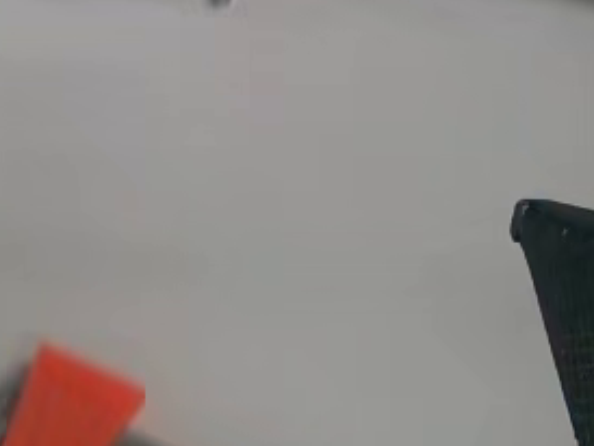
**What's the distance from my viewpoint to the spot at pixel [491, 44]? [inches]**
13.4in

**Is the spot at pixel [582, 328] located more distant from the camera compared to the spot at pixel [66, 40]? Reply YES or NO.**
NO

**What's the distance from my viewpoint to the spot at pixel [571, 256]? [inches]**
3.8in

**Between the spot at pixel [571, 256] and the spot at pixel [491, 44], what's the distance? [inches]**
10.1in

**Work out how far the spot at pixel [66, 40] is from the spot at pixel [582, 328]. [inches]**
9.2in

